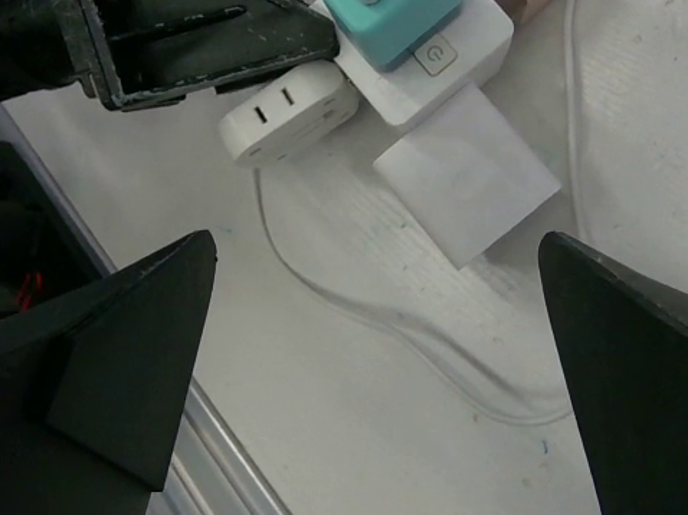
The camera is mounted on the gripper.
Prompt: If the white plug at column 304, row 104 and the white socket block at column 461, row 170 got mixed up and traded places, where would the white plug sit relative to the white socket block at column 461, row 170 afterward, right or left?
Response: Right.

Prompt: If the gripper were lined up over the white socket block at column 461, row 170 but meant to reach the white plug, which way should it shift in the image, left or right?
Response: Left.

